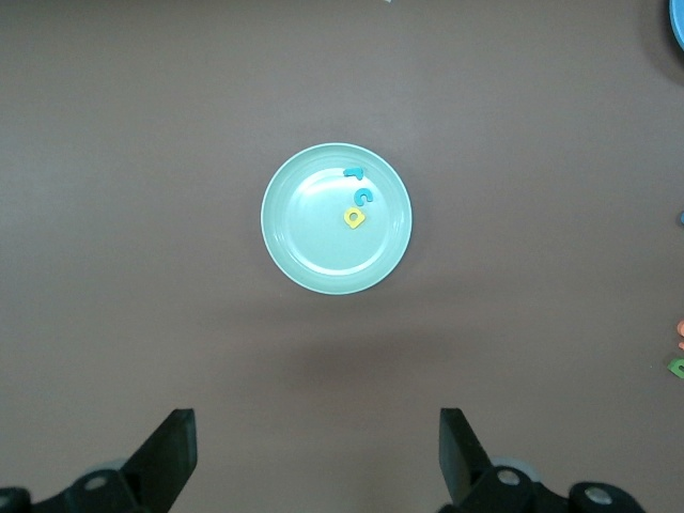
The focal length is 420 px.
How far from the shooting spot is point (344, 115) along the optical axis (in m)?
0.548

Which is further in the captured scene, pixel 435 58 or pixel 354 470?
pixel 354 470

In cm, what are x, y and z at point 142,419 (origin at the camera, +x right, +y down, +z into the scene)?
(-30.3, 23.7, 61.5)

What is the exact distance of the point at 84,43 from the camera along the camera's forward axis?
54.8cm

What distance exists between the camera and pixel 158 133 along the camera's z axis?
559 mm

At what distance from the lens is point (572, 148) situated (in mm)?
542

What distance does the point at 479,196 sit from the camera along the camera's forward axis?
55.5 centimetres

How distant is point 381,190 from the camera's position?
0.552 m

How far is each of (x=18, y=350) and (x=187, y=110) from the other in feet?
1.425

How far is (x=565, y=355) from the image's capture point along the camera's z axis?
578 millimetres

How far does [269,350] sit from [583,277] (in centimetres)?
44.7

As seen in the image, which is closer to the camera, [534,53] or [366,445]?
[534,53]

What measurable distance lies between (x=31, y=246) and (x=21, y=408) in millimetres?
249

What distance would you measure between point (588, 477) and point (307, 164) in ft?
1.980

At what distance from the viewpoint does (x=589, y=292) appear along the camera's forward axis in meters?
0.566

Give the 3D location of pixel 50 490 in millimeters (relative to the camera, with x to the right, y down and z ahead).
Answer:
(-455, 354, 636)
